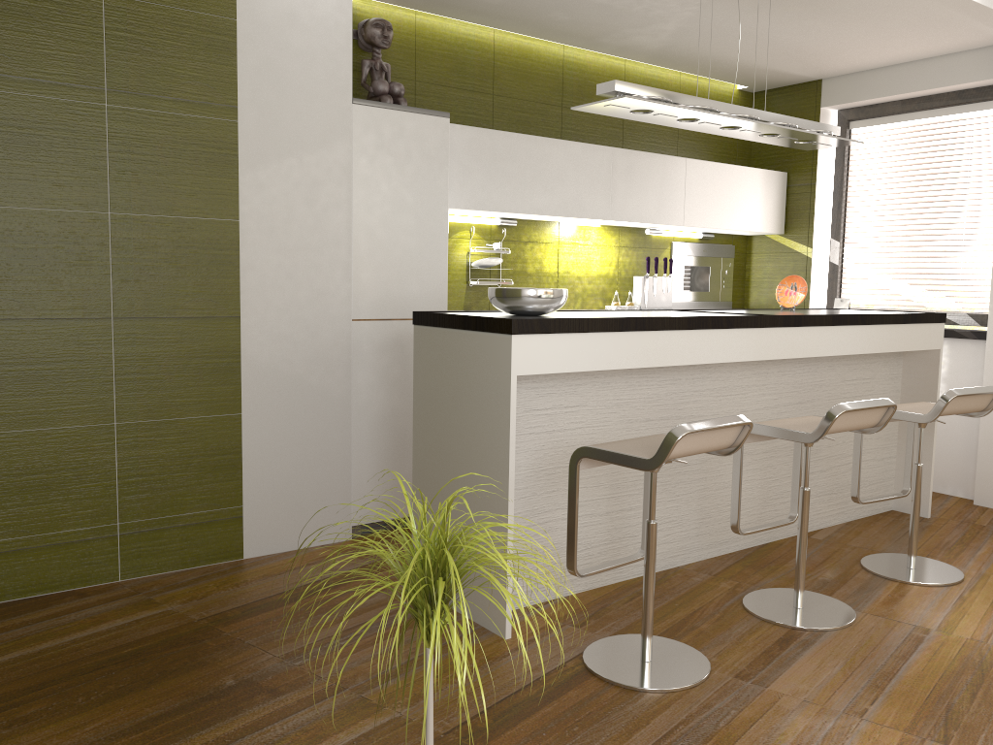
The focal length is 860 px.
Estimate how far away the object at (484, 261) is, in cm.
494.2
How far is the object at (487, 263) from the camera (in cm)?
494.1
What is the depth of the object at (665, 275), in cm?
572.3
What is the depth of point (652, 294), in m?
5.679
